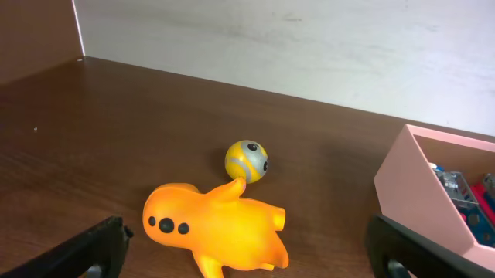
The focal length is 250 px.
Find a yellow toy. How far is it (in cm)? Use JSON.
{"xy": [222, 225], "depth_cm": 22.2}
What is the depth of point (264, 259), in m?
0.215
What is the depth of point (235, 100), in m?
0.558
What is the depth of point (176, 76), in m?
0.631
